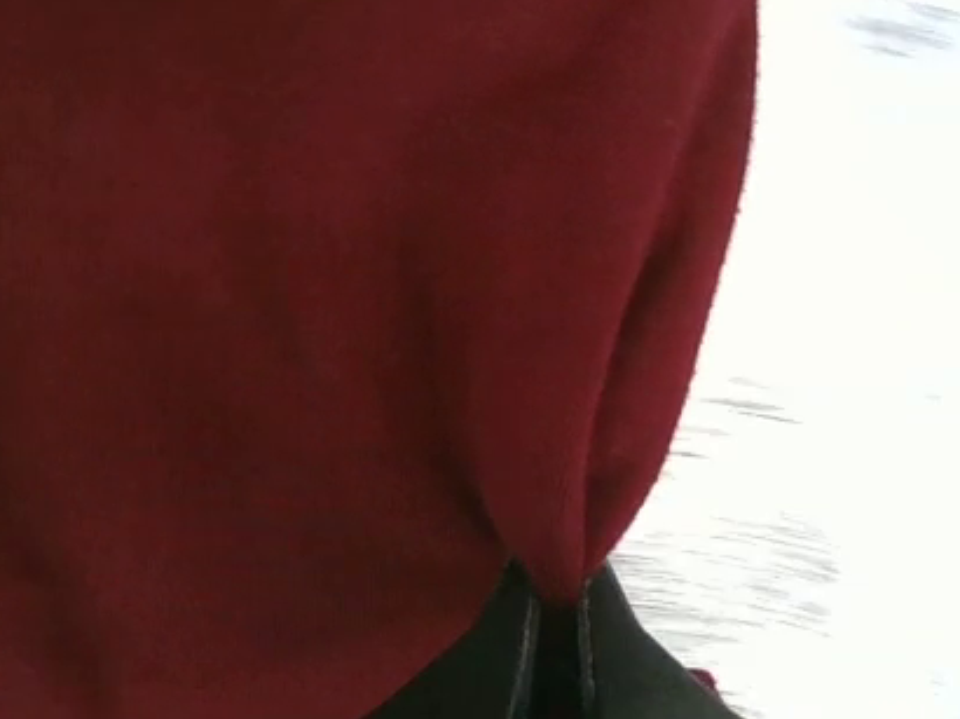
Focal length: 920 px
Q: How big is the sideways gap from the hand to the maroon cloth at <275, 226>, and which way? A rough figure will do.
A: 4 centimetres to the left
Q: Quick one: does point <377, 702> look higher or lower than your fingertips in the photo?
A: lower
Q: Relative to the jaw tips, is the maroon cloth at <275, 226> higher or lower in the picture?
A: higher
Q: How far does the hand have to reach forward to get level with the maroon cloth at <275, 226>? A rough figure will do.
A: around 3 centimetres
